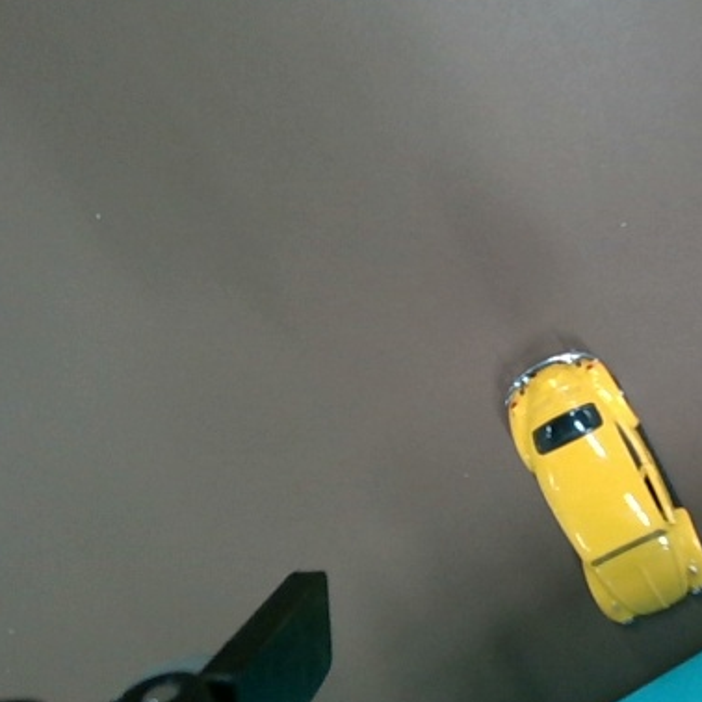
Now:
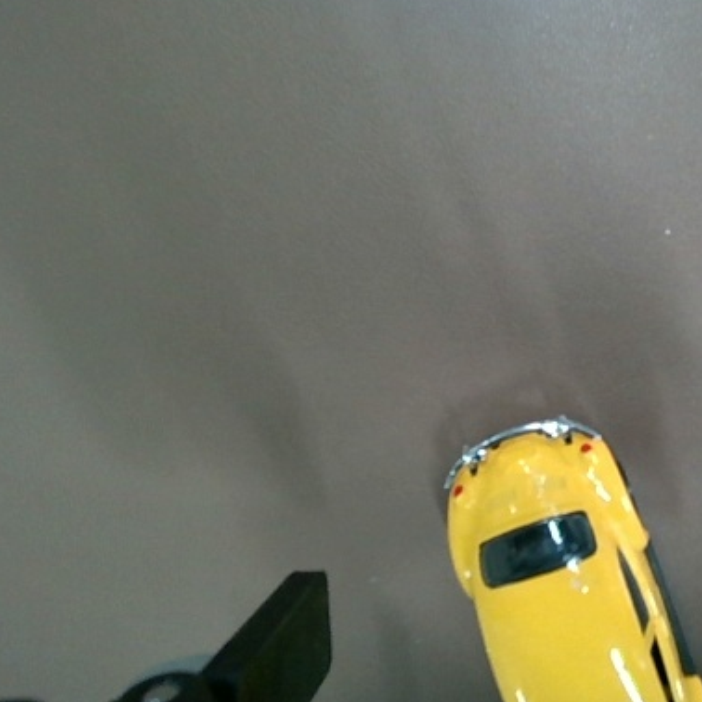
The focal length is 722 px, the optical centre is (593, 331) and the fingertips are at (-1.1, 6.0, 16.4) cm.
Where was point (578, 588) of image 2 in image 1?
[594, 448]
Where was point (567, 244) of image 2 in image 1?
[560, 241]
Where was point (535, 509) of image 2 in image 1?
[563, 406]
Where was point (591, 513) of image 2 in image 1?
[597, 404]
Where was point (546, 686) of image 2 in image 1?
[583, 506]
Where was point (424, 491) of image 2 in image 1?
[491, 412]
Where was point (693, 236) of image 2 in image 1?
[640, 225]
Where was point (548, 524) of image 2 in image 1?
[571, 413]
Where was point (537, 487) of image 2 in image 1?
[562, 393]
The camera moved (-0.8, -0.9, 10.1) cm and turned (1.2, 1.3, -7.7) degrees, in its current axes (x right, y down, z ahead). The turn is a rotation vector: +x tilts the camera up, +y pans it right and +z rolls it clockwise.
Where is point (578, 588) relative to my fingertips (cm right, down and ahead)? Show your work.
Same point in image 1: (594, 448)
Lens distortion: small
With the camera's turn undone = (594, 448) rotated by (-1.2, -1.3, 7.7) degrees = (561, 462)
Shift in y = 462 - 588 = -126 px
Pixels from centre = 462 - 331 = 131 px
Depth = (focal length * move down - pixels from centre * move ahead) / shift = (722 * (-0.9) - 131 * 10.1) / (-126) = (-649.8 - 1323.1) / (-126) = -1972.9 / (-126) = 15.7 cm
Right of the camera = (x - centre x) * depth / focal length = (578 - 593) * 15.7 / 722 = -0.3 cm
Down from the camera = (y - centre y) * depth / focal length = (588 - 331) * 15.7 / 722 = 5.6 cm
From the fingertips = (right, down, depth) - fingertips = (-0.3, 5.6, 15.7) - (-1.1, 6.0, 16.4) = (0.8, -0.4, -0.7) cm
Between the fingers? yes
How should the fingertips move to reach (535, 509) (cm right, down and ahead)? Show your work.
Same point in image 1: (563, 406)
Lens distortion: small
With the camera's turn undone = (563, 406) rotated by (-1.2, -1.3, 7.7) degrees = (536, 416)
Shift in y = 416 - 509 = -93 px
Pixels from centre = 416 - 331 = 85 px
Depth = (focal length * move down - pixels from centre * move ahead) / shift = (722 * (-0.9) - 85 * 10.1) / (-93) = (-649.8 - 858.5) / (-93) = -1508.3 / (-93) = 16.2 cm
Right of the camera = (x - centre x) * depth / focal length = (535 - 593) * 16.2 / 722 = -1.3 cm
Down from the camera = (y - centre y) * depth / focal length = (509 - 331) * 16.2 / 722 = 4.0 cm
From the fingertips = (right, down, depth) - fingertips = (-1.3, 4.0, 16.2) - (-1.1, 6.0, 16.4) = (-0.2, -2.0, -0.2) cm
Between the fingers? no
